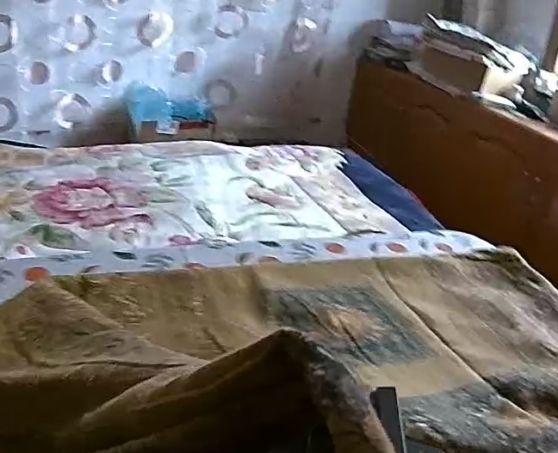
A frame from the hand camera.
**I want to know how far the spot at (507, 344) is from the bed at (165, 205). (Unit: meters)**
0.91 m

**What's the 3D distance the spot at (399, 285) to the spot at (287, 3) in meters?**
1.89 m

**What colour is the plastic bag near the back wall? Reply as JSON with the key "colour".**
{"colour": "blue"}

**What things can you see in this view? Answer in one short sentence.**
I can see a bed with several blankets, a wooden piece of furniture with a pile of things on top, a box with a plastic bag, and a patterned wall or curtain.

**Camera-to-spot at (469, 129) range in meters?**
1.80 m

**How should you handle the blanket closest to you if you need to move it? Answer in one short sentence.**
Pinch a raised fold of the fabric firmly and lift it slowly so it doesn't snag or drag the other covers along.

